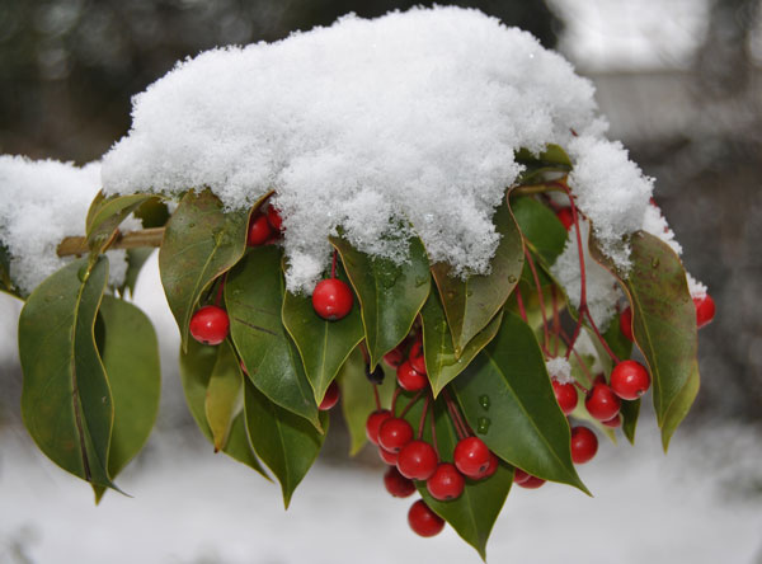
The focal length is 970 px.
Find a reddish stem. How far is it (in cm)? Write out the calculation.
Location: (539, 296)
Edges: (525, 247), (549, 346)
Size in the image = √((549 − 525)² + (346 − 247)²) = 102 px
Physical size ≈ 2.1 cm
Depth = focal length × physical size ÷ size in the image = 970 × 2.1 ÷ 102 = 20.0 cm
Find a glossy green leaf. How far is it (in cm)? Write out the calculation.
Location: (67, 372)
Edges: (60, 271), (75, 474)
Size in the image = √((75 − 60)² + (474 − 271)²) = 204 px
Physical size ≈ 4.2 cm
Depth = focal length × physical size ÷ size in the image = 970 × 4.2 ÷ 204 = 20.0 cm
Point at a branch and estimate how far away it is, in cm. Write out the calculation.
Location: (116, 244)
Edges: (56, 250), (163, 235)
Size in the image = √((163 − 56)² + (250 − 235)²) = 108 px
Physical size ≈ 2.4 cm
Depth = focal length × physical size ÷ size in the image = 970 × 2.4 ÷ 108 = 21.6 cm
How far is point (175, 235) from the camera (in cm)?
18.3
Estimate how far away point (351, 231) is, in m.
0.18
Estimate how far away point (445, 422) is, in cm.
21.6
